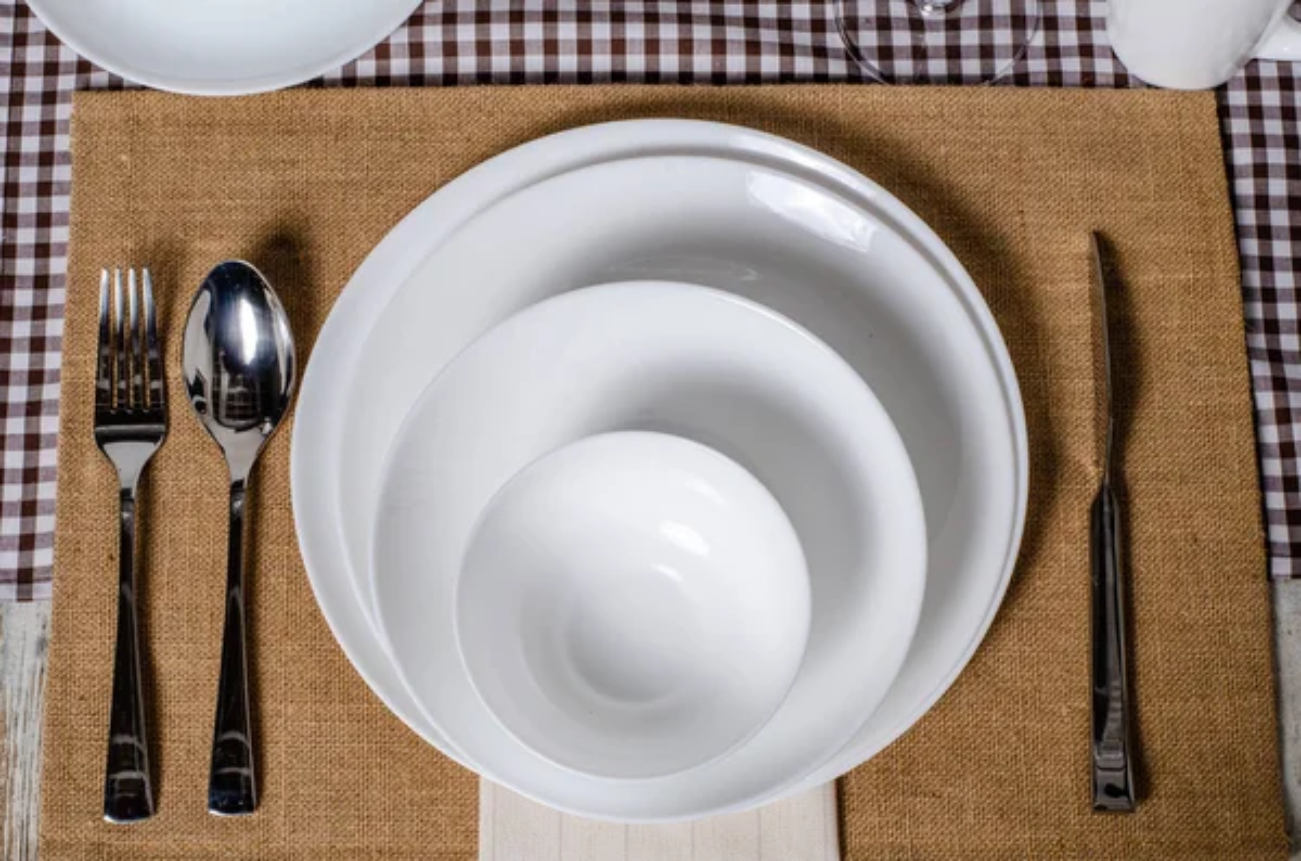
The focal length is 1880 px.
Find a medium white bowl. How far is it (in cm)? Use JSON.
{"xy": [703, 404], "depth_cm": 65.2}
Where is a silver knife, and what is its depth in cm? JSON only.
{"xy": [1106, 604], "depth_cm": 70.1}
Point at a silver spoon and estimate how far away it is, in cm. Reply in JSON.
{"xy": [239, 426], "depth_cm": 70.8}
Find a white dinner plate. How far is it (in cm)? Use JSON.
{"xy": [606, 146], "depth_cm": 68.6}
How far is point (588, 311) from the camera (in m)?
0.633
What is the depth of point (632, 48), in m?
0.739
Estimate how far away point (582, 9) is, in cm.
74.2
